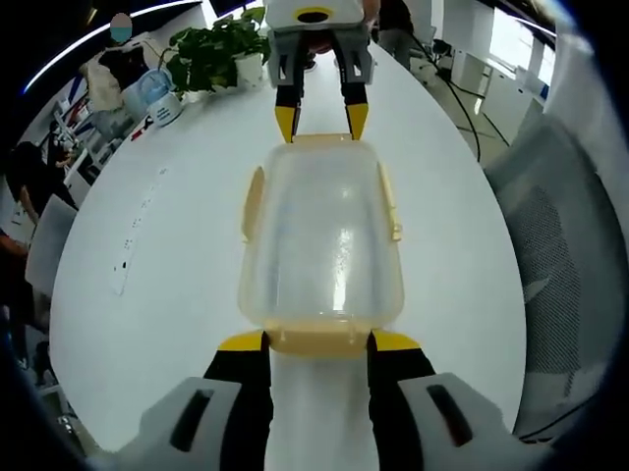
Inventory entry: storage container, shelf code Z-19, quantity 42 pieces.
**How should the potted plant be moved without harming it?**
Hold it by the pot, not the leaves.

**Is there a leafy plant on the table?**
Yes, there is.

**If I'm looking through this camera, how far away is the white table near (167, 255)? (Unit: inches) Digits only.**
9.0

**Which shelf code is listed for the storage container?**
Z-19

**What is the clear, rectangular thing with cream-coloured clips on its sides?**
A plastic food container

